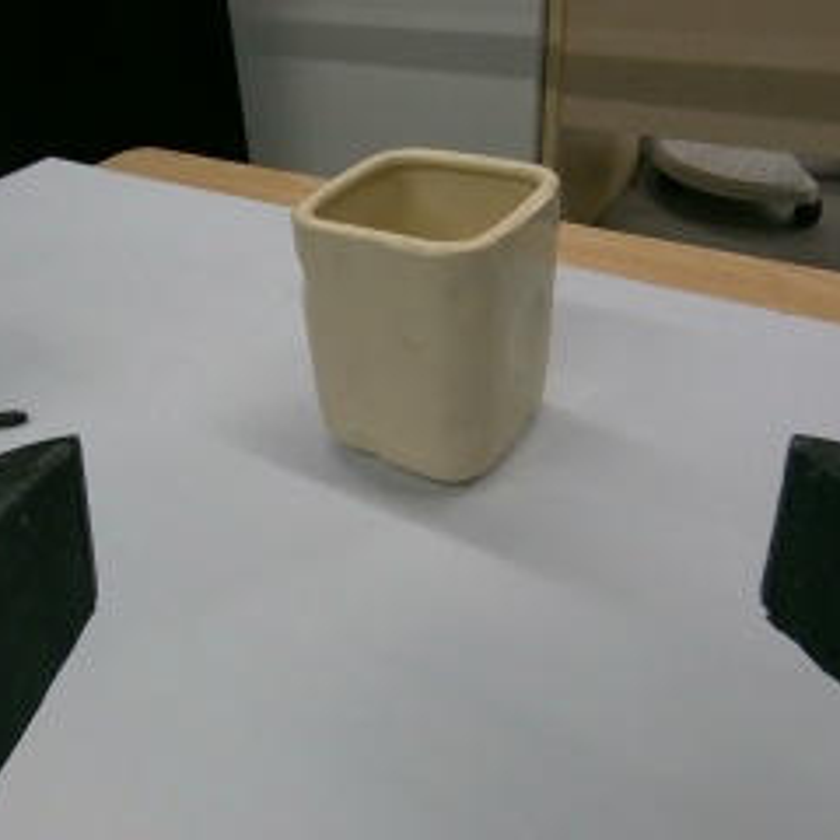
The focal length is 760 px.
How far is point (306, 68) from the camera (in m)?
1.63
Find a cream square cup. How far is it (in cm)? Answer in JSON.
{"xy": [435, 295], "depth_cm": 24.7}
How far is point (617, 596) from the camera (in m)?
0.26
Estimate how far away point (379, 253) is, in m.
0.25
